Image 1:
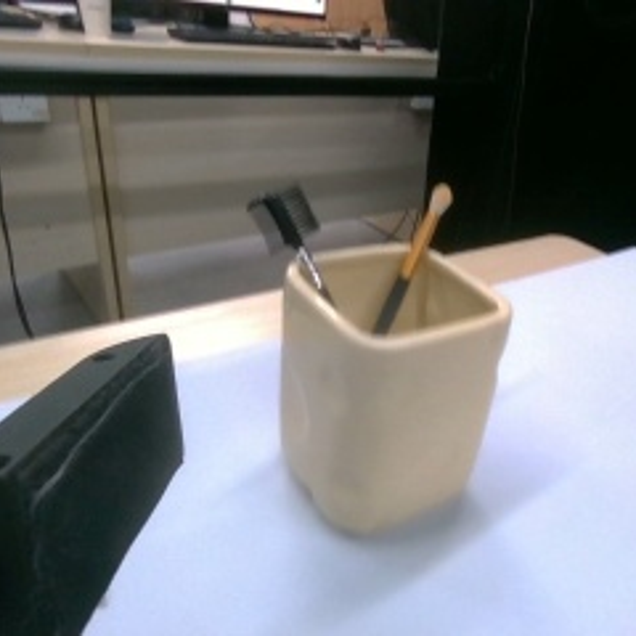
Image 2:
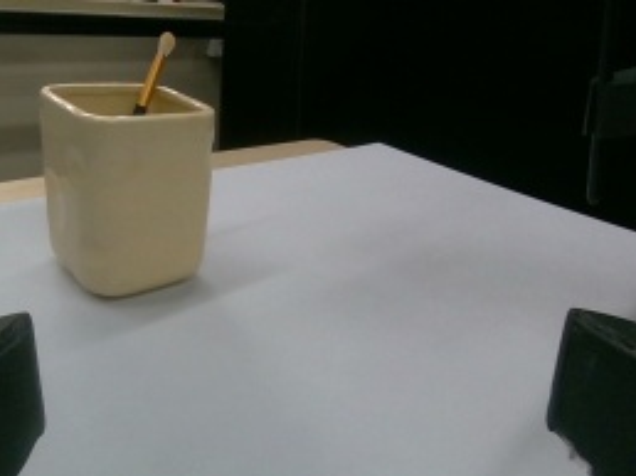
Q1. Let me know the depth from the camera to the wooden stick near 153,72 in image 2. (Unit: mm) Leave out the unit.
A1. 333

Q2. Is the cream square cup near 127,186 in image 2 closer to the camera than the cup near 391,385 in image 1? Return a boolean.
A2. False

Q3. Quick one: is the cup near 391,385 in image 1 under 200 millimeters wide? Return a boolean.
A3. True

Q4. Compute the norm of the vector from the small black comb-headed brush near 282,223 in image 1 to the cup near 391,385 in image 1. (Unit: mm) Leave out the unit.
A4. 88

